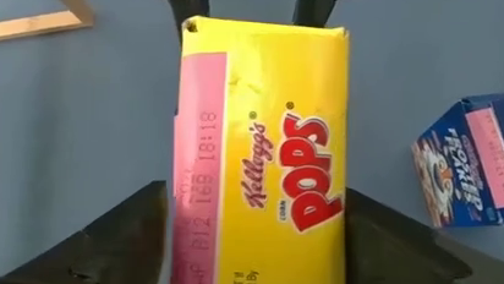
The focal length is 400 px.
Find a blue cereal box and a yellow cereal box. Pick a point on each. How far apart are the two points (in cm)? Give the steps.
Blue cereal box: pixel (497, 179), depth ≈ 21.2 cm
Yellow cereal box: pixel (261, 119), depth ≈ 9.0 cm
Difference across the image ≈ 14.7 cm
Depth difference = 21.2 - 9.0 = 12.2 cm
Total distance = sqrt(difference across the image^2 + depth difference^2) = sqrt(14.7^2 + 12.2^2) = 19.1 cm
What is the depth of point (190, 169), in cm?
9.0
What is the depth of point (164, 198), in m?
0.096
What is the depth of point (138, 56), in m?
0.432
